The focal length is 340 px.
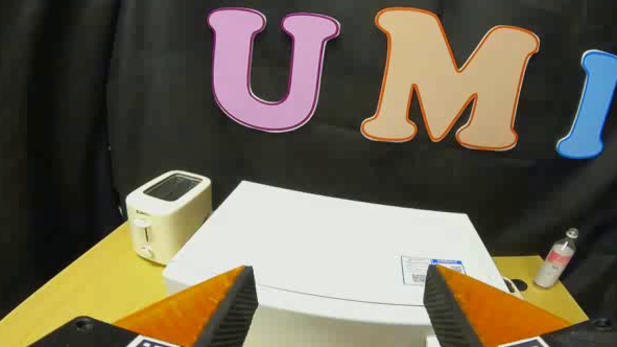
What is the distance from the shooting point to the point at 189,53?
71.9cm

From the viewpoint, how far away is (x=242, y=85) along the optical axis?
0.719 m

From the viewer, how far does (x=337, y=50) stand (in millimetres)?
632

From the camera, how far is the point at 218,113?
29.69 inches

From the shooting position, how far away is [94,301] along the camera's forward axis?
1.584 ft

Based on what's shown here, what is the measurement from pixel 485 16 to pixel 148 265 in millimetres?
914

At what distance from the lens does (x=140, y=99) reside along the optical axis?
77.5 centimetres

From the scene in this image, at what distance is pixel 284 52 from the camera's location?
2.195 feet

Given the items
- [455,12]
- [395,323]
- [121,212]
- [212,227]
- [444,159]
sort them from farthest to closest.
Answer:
[121,212] > [444,159] > [455,12] > [212,227] > [395,323]

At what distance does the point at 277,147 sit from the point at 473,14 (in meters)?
0.538

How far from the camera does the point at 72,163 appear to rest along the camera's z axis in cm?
74.3

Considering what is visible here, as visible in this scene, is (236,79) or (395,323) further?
(236,79)

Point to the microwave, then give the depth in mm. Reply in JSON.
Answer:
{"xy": [324, 274], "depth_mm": 356}

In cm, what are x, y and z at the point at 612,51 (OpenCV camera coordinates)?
(68.2, -27.8, 46.6)

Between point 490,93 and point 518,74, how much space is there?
80mm

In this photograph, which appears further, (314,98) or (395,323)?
(314,98)

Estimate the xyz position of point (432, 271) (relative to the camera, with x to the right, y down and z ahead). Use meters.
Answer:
(0.057, 0.055, 0.146)

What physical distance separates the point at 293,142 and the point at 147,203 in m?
0.343
